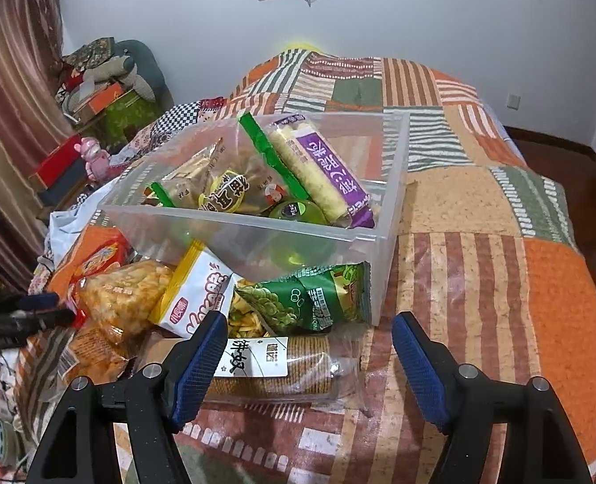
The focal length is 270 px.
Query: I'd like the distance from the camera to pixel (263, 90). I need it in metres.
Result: 0.526 metres.
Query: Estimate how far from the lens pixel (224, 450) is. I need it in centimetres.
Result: 11.5 centimetres.
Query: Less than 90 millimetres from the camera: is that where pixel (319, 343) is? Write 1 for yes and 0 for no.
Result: 0
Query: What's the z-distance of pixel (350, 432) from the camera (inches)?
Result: 4.6 inches.
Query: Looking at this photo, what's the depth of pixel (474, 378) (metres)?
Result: 0.062 metres.
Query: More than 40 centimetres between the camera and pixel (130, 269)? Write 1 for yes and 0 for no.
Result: 0
